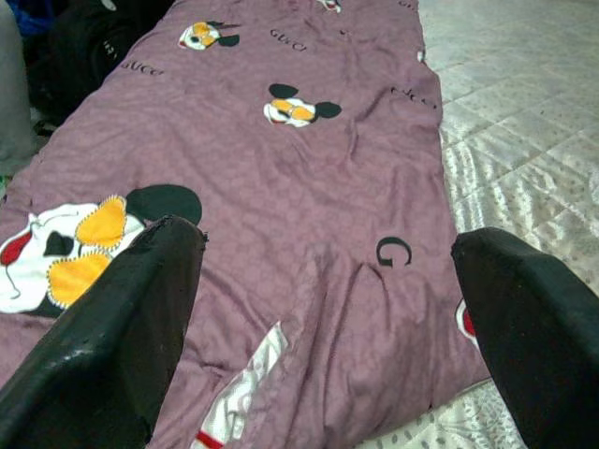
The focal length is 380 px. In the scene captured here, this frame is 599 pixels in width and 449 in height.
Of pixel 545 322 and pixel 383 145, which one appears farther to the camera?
pixel 383 145

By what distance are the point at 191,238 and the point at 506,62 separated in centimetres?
98.1

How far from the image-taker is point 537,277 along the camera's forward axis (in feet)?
0.228

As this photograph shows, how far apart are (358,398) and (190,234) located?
0.860ft

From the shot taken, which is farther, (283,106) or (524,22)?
(524,22)

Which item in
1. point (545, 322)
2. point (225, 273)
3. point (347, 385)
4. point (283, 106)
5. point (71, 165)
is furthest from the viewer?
point (283, 106)

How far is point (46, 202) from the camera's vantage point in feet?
1.619

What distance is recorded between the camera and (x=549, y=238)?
51.8 centimetres

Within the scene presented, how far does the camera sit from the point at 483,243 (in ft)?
0.289

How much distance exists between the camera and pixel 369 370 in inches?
12.10

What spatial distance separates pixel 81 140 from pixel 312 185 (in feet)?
1.195

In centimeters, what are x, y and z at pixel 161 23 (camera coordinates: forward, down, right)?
(87.2, -45.2, -31.7)

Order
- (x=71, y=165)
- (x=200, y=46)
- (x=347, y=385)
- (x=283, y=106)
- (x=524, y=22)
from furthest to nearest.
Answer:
(x=524, y=22) → (x=200, y=46) → (x=283, y=106) → (x=71, y=165) → (x=347, y=385)

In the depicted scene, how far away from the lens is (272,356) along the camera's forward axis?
322 mm

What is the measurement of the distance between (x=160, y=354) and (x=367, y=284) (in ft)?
0.954

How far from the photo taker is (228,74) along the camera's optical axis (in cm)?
72.7

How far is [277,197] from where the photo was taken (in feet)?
1.676

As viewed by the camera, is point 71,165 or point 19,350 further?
point 71,165

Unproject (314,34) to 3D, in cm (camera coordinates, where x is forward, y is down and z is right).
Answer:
(84.0, -41.3, 3.4)

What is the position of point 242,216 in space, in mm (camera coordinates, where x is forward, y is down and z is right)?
(488, -5, -72)

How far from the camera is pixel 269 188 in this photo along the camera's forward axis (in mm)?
521

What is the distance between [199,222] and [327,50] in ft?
1.689

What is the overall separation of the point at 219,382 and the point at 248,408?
0.183 feet
